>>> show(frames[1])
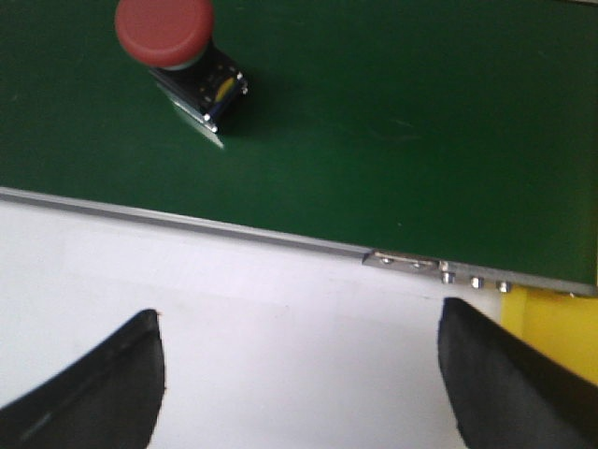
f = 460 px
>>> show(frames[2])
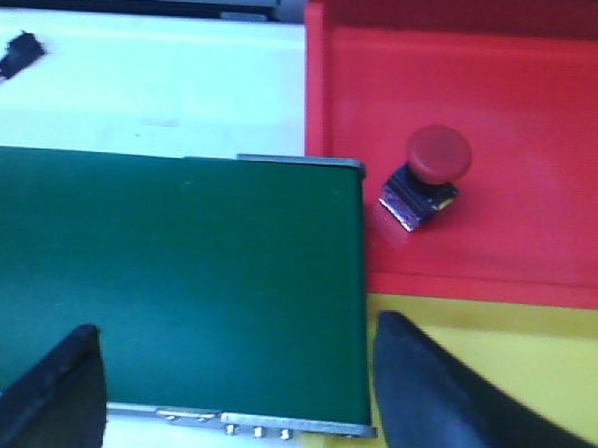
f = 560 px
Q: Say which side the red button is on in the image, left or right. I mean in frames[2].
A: Right
